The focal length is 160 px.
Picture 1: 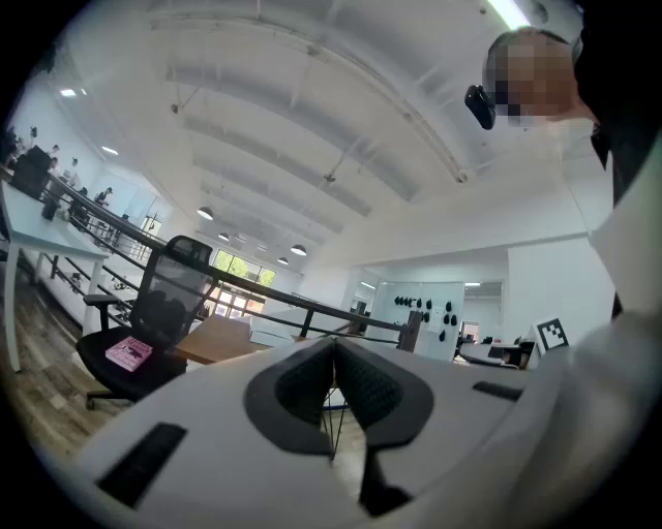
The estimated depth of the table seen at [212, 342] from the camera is 0.52 m.
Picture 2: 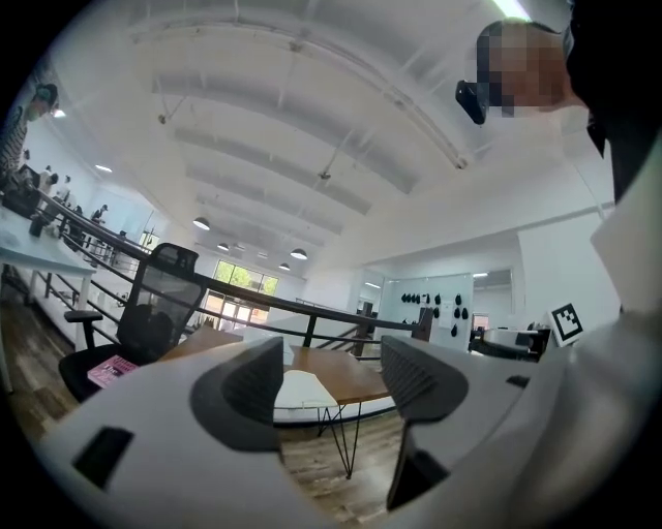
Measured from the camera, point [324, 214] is 4.67 m away.
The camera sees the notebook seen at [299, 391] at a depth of 0.44 m.
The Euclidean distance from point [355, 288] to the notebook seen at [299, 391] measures 3.79 m.
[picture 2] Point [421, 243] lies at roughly 2.34 m from the camera.
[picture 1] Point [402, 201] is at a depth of 3.22 m.
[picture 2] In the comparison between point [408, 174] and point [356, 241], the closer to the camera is point [408, 174].
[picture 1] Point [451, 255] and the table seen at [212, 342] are 2.86 m apart.
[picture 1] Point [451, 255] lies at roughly 2.08 m from the camera.
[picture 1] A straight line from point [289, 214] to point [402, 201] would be 3.57 m long.
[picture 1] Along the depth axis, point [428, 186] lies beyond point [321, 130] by 0.51 m.
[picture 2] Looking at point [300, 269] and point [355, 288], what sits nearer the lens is point [355, 288].
